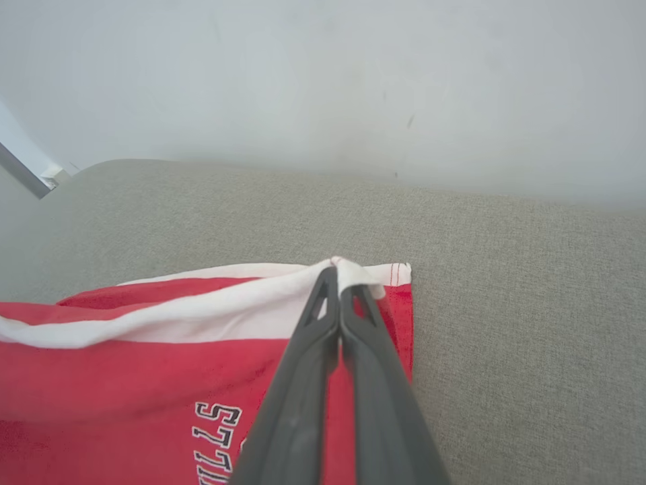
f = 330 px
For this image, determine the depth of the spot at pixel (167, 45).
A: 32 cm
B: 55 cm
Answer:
B
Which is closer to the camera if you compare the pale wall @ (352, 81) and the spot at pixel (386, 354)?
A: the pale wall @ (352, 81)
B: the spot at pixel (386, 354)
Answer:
B
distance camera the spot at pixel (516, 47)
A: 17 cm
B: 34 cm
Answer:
B
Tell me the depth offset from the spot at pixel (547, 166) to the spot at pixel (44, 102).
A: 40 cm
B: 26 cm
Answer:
A
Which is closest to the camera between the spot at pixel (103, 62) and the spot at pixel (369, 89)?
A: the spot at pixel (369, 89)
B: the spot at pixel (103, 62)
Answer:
A
